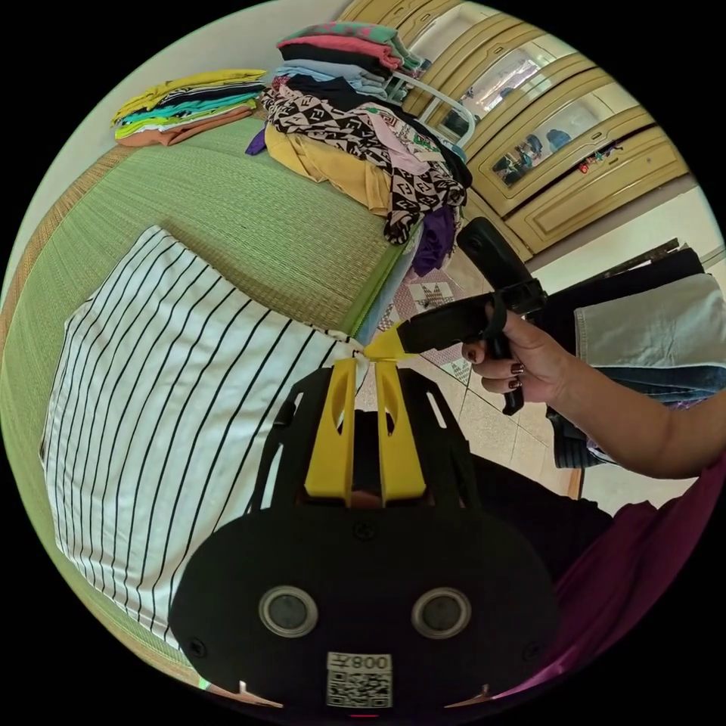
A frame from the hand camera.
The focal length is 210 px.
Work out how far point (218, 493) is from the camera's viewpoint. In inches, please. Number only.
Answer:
5.0
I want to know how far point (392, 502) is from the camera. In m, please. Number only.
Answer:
0.061
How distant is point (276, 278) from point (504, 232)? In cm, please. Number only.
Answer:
137.2
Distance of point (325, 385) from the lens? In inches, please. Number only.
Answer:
4.0
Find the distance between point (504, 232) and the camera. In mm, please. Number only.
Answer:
942
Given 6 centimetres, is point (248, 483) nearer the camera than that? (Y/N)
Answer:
N.
